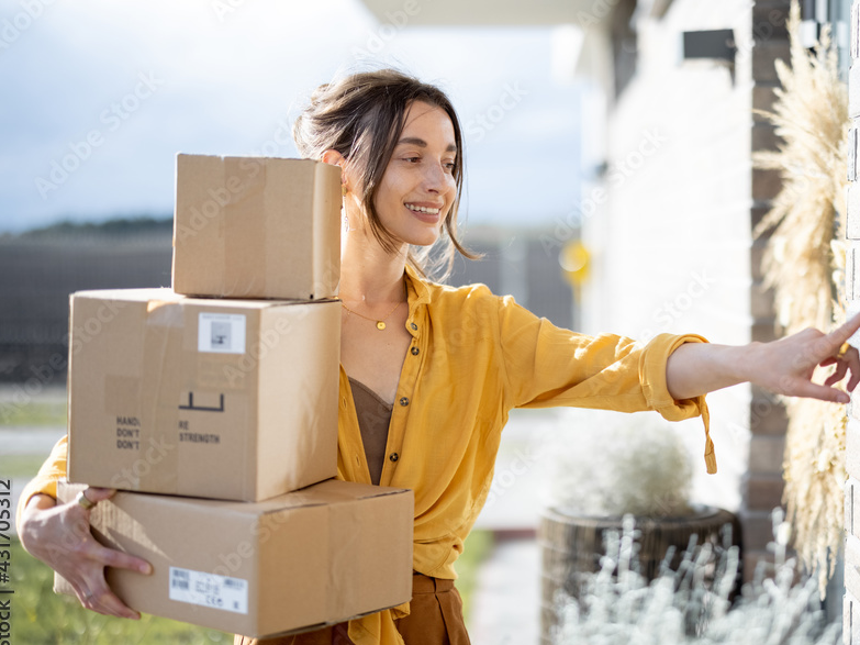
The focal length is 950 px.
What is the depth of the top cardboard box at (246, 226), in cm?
156.6
